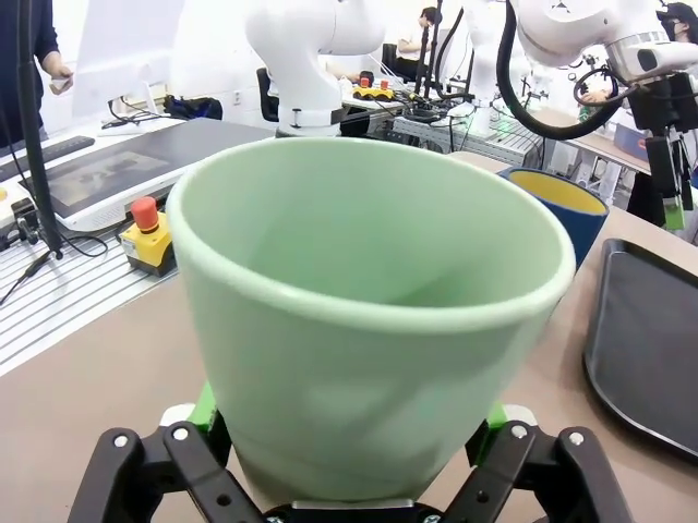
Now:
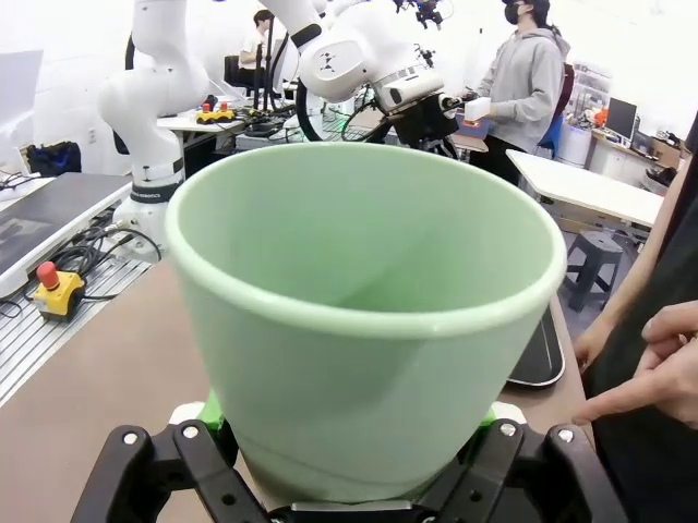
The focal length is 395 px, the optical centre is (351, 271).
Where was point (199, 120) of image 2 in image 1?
[355, 94]
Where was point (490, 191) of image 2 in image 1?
moved
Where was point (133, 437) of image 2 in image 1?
on the gripper
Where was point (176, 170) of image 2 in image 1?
[333, 121]
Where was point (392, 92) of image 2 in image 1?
[641, 54]
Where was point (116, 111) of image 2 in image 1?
[267, 39]
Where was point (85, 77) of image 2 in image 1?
[236, 39]
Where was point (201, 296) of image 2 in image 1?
on the gripper
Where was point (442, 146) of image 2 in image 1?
[683, 143]
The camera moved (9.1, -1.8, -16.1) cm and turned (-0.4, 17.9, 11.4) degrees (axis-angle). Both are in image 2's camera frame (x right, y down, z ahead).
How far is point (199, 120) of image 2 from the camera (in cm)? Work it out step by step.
In image 1: (355, 94)
Lens distortion: too large to triangulate
Depth by eye ≈ 175.5 cm
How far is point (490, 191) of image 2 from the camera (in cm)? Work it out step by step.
In image 1: it moved, so can't triangulate
Depth by eye ≈ 10.1 cm
